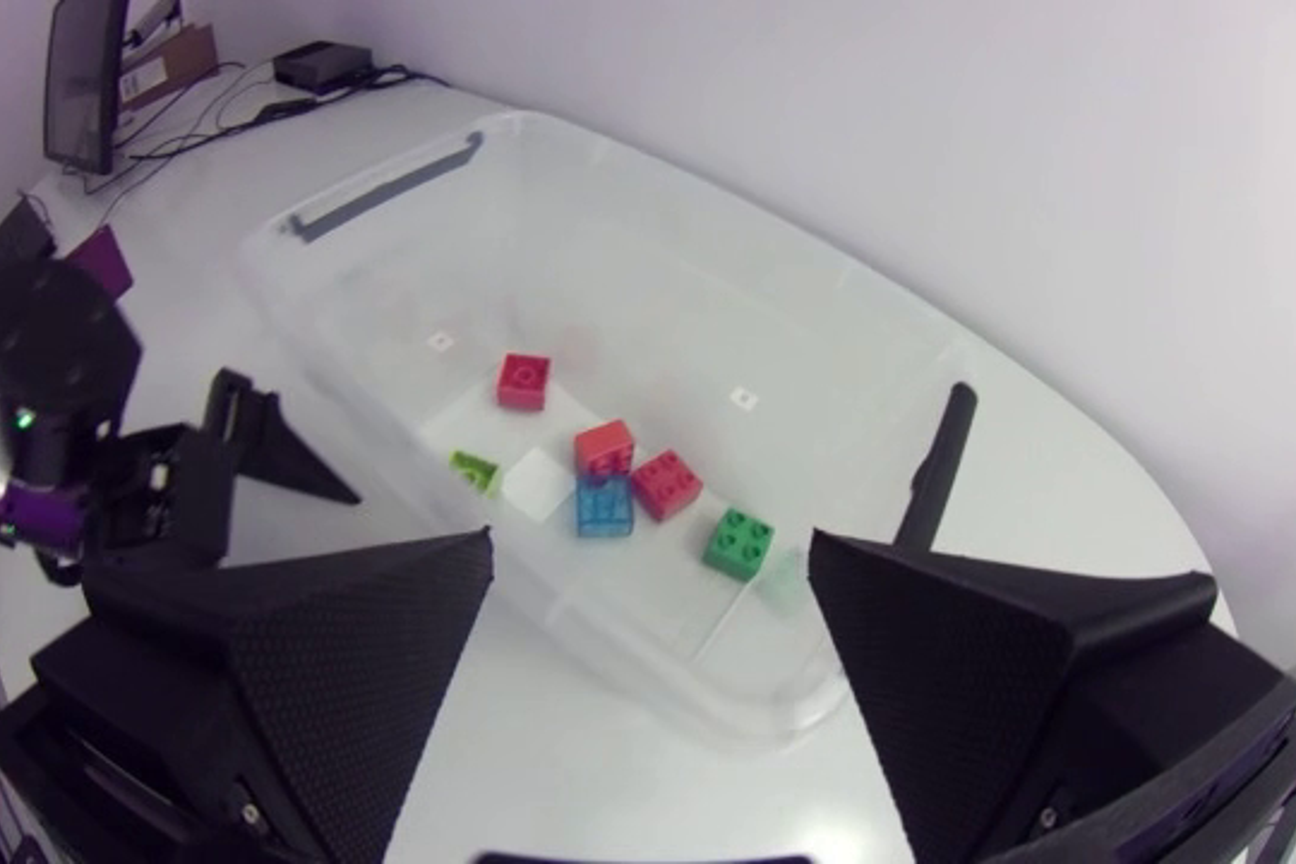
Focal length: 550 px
camera-frame move from the green brick near column 740, row 538 to the container near column 526, row 241: 12.8 cm to the left, 17.8 cm up and 1.5 cm forward
The container near column 526, row 241 reaches the blue brick near column 601, row 490 after moving, by the camera's directions, 4.7 cm to the right, 15.2 cm down and 0.0 cm forward.
